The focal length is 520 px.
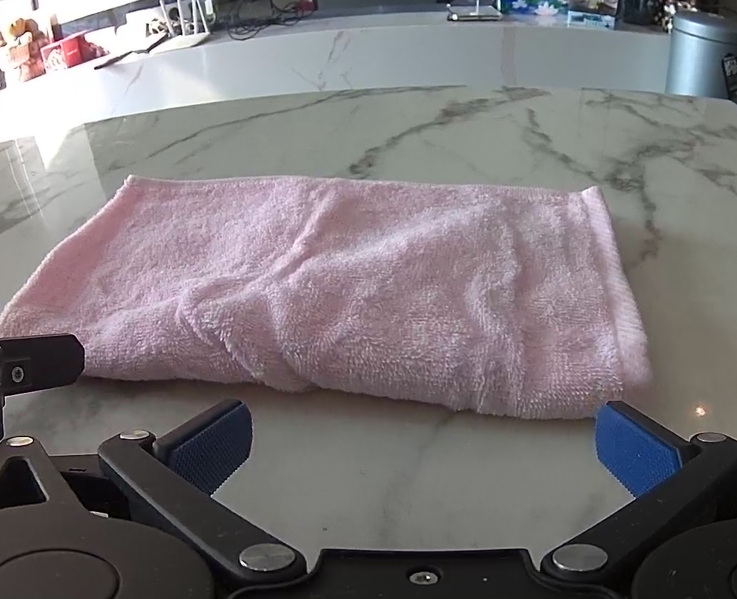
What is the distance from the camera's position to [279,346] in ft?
0.656

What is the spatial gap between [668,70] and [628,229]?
1212mm

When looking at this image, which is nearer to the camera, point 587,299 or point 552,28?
point 587,299

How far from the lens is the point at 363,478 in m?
0.185

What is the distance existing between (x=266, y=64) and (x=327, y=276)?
1419mm

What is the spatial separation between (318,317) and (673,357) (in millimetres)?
154

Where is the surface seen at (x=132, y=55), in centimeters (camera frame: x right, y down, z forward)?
(-80.6, -79.3, 152.5)

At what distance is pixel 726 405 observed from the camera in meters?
0.182

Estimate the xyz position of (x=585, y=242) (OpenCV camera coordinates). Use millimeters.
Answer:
(106, -28, 246)

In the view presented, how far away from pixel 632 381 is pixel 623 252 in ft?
0.393

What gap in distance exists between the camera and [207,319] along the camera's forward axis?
20.5 cm

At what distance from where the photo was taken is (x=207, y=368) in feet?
0.692

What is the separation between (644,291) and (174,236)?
25.9cm

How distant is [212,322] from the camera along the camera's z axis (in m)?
0.204

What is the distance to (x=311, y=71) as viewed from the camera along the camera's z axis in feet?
4.717

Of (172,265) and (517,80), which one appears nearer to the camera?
(172,265)

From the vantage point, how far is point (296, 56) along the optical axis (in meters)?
1.414

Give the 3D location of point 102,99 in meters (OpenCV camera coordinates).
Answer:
(-0.910, -0.654, 1.556)

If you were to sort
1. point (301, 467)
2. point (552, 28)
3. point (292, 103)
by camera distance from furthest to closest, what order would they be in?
point (552, 28)
point (292, 103)
point (301, 467)

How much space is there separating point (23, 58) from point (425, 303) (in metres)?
2.207

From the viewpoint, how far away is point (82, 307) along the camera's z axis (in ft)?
0.838

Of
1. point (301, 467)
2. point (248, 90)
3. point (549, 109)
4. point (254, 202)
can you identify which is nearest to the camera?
point (301, 467)
